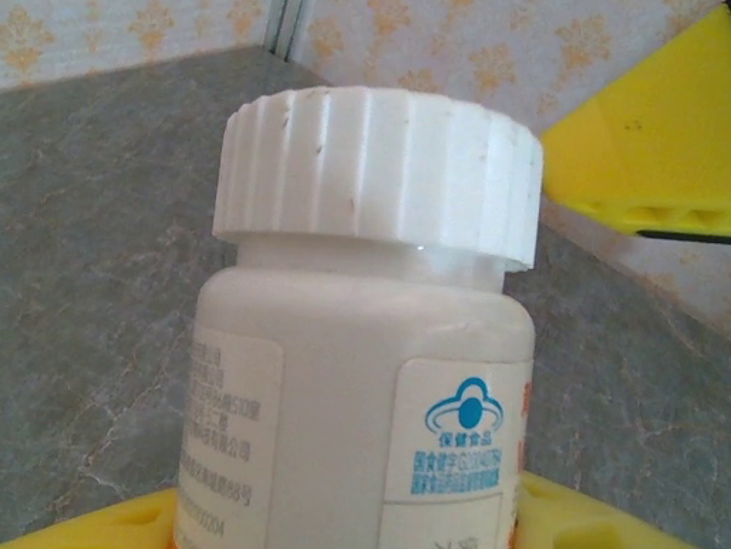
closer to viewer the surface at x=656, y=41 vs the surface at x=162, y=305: surface at x=162, y=305
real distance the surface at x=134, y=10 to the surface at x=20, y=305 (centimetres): 36
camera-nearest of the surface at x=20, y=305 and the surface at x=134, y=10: surface at x=20, y=305
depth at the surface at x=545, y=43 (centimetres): 60
